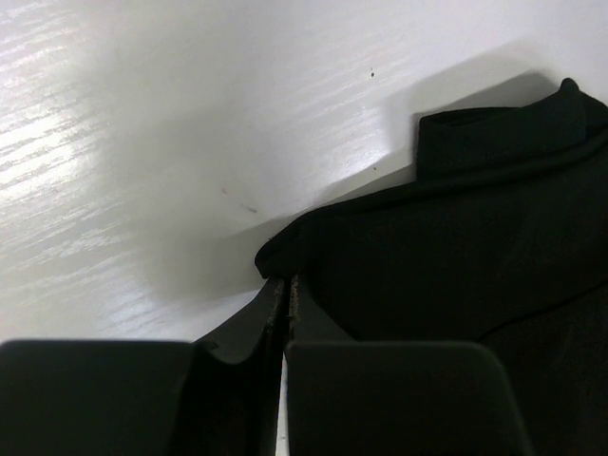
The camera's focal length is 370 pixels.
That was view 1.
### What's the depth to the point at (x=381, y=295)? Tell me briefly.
Roughly 166 mm from the viewpoint.

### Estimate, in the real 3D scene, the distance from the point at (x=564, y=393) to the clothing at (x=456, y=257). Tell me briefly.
About 115 mm.

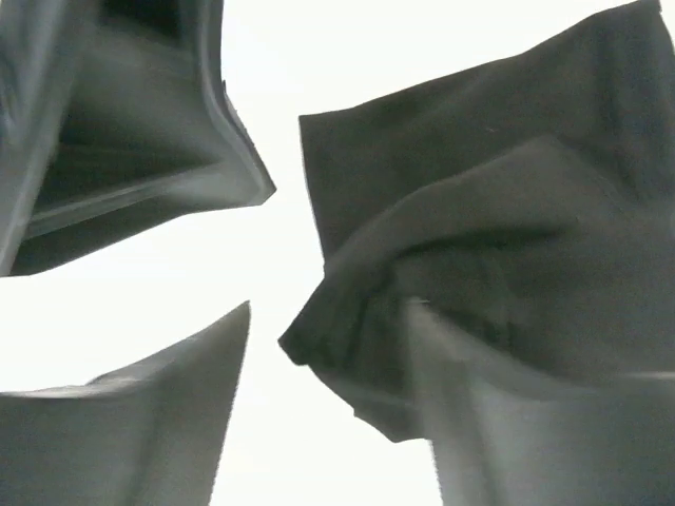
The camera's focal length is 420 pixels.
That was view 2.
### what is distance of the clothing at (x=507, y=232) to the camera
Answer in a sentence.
I'd say 203 mm.

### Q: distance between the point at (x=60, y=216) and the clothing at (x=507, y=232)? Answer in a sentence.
It comes to 183 mm.

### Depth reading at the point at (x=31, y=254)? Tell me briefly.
Depth: 84 mm.

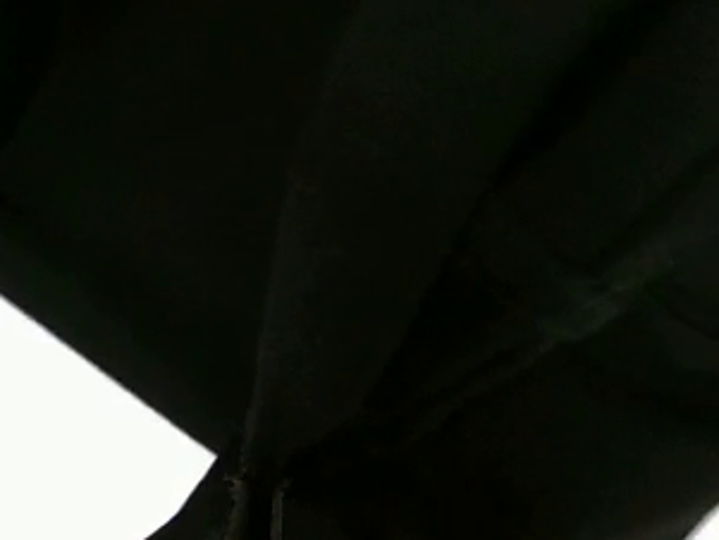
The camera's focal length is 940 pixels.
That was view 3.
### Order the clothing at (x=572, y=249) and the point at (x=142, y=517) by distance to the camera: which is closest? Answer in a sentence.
That would be the clothing at (x=572, y=249).

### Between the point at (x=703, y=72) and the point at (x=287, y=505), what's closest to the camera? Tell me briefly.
The point at (x=287, y=505), by the look of it.

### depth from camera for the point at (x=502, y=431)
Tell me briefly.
Looks like 183 mm.

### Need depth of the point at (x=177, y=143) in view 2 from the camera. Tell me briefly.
Close to 86 mm.

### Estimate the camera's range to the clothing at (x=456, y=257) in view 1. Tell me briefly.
Roughly 168 mm from the viewpoint.

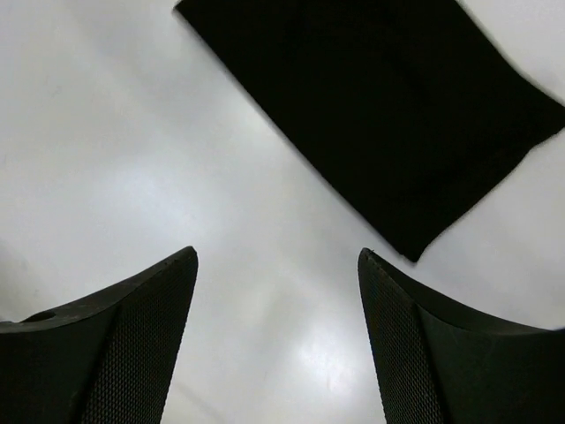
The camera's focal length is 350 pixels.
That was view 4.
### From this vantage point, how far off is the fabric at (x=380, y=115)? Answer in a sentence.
The depth is 323 mm.

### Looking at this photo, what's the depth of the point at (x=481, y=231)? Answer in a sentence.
I'd estimate 341 mm.

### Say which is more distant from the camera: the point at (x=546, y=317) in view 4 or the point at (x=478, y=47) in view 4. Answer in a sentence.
The point at (x=546, y=317) in view 4, it's more distant.

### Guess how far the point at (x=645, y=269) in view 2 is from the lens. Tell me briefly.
Around 196 mm.

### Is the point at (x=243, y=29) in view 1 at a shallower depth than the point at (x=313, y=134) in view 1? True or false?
True

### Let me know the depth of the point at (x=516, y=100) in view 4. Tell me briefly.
Estimated at 307 mm.

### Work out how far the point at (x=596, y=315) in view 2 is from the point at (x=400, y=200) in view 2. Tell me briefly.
Around 113 mm.

